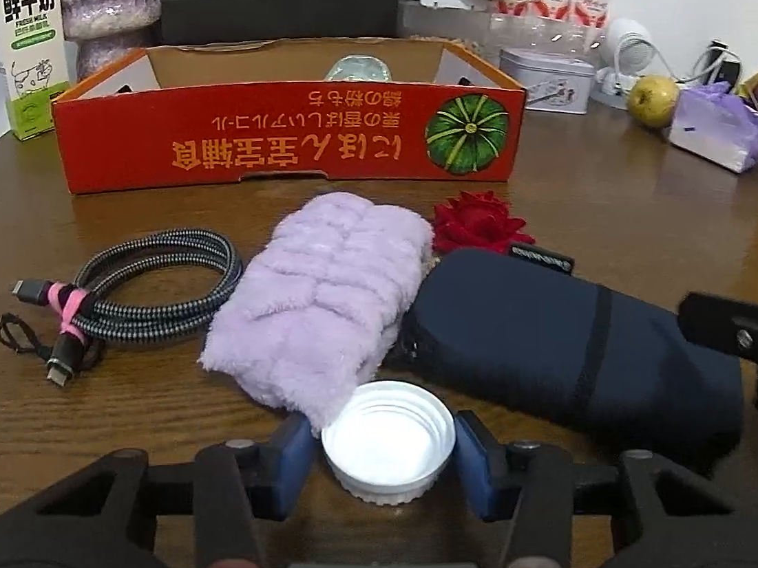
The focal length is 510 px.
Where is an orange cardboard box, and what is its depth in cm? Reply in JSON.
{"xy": [285, 141], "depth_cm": 31.9}
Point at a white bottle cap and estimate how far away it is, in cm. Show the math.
Location: (388, 440)
Opposite edges: (349, 492), (429, 393)
Apparent size = sqrt((429 - 349)**2 + (492 - 393)**2) = 127 px
True size ~ 3.8 cm
Depth = focal length * true size / apparent size = 510 * 3.8 / 127 = 15.3 cm
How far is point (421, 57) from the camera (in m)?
0.501
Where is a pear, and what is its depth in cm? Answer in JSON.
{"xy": [653, 100], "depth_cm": 52.3}
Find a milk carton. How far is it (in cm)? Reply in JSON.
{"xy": [27, 38], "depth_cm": 38.1}
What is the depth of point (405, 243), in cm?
19.2
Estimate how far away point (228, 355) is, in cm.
16.3
